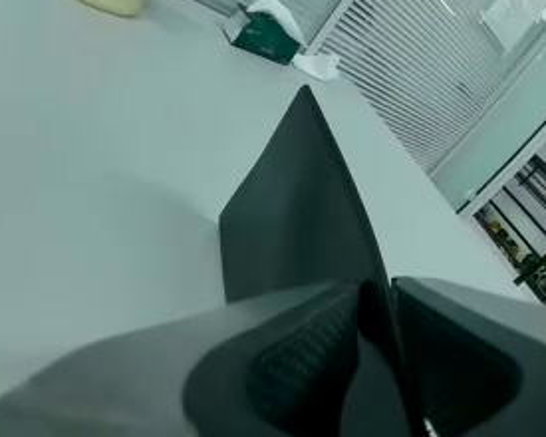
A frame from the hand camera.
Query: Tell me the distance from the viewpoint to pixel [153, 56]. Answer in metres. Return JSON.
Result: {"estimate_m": 0.386}
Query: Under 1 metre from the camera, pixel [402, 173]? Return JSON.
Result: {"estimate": true}
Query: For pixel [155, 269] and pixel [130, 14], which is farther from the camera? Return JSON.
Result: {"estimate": "pixel [130, 14]"}
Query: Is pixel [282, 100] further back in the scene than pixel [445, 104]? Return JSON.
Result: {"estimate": false}
